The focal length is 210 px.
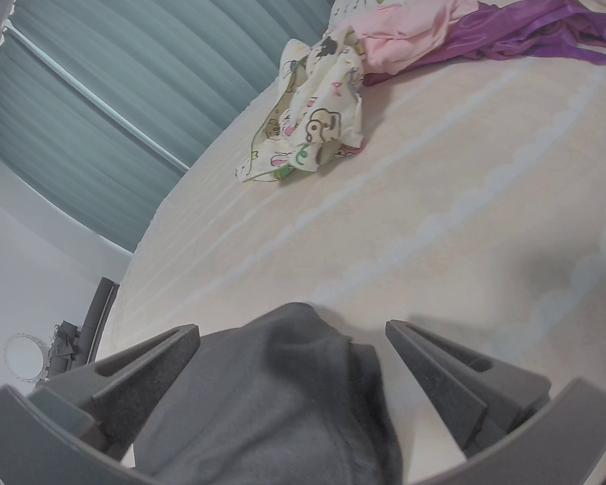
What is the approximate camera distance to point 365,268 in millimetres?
139

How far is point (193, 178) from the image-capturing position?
2.686 feet

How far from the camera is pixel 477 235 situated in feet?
0.33

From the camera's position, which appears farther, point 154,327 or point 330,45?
point 154,327

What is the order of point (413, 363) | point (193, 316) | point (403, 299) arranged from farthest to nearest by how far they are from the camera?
point (193, 316) > point (403, 299) > point (413, 363)

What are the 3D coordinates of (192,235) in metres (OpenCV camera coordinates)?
(-0.240, -0.013, 0.414)

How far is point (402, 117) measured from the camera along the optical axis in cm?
18.0

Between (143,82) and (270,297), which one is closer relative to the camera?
(270,297)

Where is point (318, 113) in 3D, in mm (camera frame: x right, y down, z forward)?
(16, -114, 164)

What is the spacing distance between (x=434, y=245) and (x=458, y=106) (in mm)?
141

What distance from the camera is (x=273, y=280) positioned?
18.9cm

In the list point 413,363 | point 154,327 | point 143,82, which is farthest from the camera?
point 143,82

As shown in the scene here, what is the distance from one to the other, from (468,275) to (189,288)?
33.8 centimetres

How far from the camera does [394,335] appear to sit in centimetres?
9.0

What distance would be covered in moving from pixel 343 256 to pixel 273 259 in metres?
0.08

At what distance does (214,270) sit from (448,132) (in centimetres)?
30.6

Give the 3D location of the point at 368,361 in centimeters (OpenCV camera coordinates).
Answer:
(3.7, 6.6, 10.4)

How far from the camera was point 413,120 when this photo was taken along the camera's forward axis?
169mm

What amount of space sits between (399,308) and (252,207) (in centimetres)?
23.3

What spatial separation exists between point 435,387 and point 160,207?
1635mm

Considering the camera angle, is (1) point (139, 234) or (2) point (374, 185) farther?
(1) point (139, 234)

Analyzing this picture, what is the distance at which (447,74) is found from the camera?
0.16 meters

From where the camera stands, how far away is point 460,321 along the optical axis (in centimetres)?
8.9
